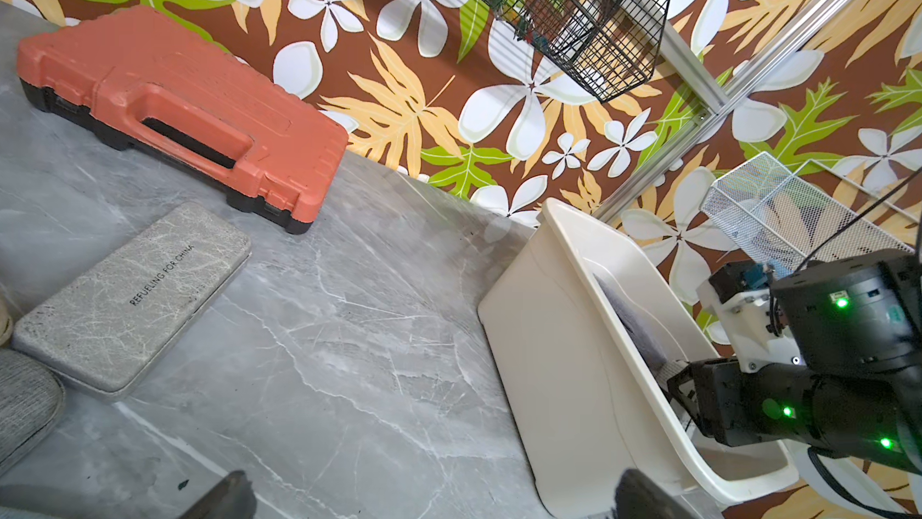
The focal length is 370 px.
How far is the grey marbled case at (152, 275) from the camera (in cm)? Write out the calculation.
Real size: about 15.6 cm
Opposite edges: (57, 371), (213, 215)
Apparent size = sqrt((213 - 57)^2 + (371 - 215)^2) = 221 px
Distance = focal length * real size / apparent size = 370 * 15.6 / 221 = 26.1 cm
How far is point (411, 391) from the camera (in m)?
0.388
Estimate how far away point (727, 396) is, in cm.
32.3
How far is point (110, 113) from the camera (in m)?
0.331
